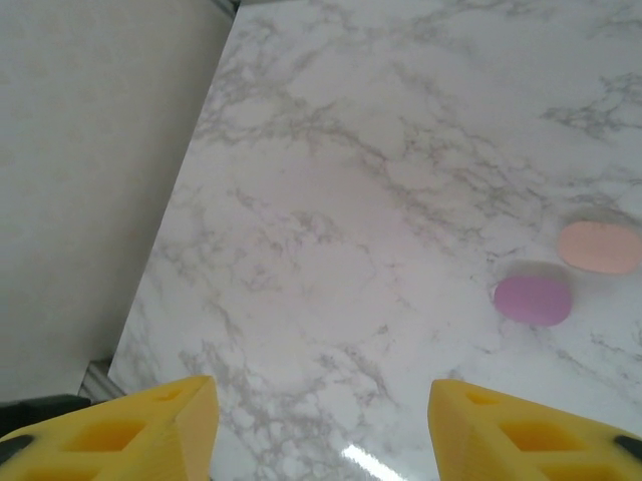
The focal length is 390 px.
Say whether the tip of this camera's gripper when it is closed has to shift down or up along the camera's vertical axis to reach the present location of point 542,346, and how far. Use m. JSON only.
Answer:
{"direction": "down", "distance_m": 0.059}

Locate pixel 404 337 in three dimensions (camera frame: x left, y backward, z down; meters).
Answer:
(-0.087, -0.416, 0.103)

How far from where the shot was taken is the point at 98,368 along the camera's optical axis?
71.6 cm

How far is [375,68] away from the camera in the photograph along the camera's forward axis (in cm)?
51.2

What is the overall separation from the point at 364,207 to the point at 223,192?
25.8 centimetres

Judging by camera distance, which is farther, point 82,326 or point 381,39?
point 82,326

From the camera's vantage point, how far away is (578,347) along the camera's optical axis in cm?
33.2

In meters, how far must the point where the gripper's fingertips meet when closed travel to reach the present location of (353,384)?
0.37

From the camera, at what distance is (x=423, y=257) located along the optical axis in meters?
0.42

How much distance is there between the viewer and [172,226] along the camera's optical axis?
67.8 centimetres

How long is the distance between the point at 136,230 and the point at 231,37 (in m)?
0.39

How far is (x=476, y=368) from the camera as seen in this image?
0.37 metres

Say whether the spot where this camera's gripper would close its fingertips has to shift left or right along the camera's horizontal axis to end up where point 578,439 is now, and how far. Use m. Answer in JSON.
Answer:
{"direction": "right", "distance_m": 0.040}

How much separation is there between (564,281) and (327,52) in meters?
0.43

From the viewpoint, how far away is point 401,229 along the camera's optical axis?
0.44 metres

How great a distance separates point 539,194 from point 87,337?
746 millimetres

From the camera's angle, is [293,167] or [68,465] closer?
[68,465]

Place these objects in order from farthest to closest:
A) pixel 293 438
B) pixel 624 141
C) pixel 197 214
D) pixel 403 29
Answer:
pixel 197 214 > pixel 403 29 > pixel 293 438 > pixel 624 141

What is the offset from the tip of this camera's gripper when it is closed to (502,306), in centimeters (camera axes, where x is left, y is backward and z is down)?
(-15.9, -25.5, 2.3)

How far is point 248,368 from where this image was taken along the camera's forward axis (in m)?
0.52

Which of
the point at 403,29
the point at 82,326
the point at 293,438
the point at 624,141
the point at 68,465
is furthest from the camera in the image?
the point at 82,326

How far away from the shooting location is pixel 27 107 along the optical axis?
1.811 feet

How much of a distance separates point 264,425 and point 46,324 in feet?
1.39

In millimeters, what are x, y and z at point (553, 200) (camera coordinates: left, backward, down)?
(-217, -366, -37)

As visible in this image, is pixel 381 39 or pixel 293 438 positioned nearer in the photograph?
pixel 293 438

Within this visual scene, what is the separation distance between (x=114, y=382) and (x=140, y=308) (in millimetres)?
137

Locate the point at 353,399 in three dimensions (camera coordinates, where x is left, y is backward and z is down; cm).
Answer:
(-3.4, -43.2, 17.6)
